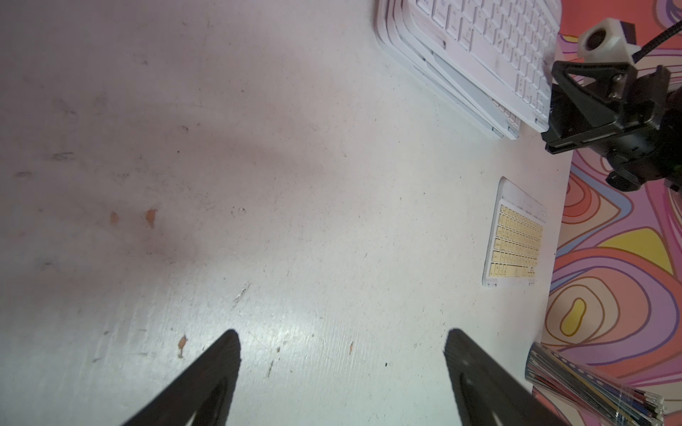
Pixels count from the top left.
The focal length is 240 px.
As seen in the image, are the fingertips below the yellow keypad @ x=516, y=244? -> yes
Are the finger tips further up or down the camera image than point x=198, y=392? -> up
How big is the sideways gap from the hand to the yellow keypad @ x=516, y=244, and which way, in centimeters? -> right: 29.2
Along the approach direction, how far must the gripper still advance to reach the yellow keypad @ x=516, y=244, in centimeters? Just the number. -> 26.7
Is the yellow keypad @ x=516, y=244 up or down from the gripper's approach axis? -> down
